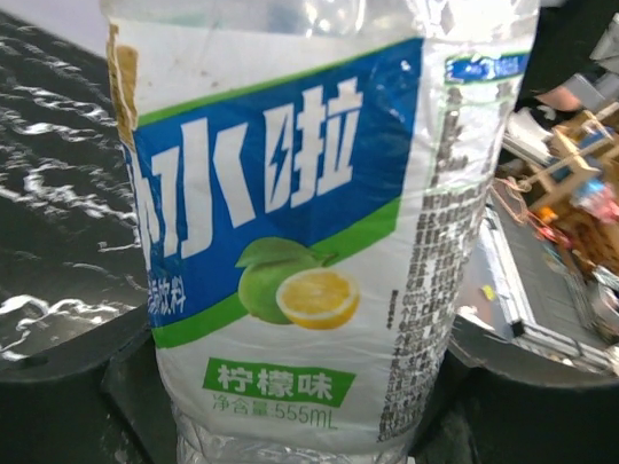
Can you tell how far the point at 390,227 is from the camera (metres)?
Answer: 0.063 metres, roughly.
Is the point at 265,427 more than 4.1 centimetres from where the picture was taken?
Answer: yes
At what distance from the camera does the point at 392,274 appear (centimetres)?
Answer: The depth is 6.7 centimetres.
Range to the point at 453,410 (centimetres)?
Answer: Approximately 8.8 centimetres.
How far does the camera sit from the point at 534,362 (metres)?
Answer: Approximately 0.078 metres.
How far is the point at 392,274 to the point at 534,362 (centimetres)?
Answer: It's about 3.4 centimetres.
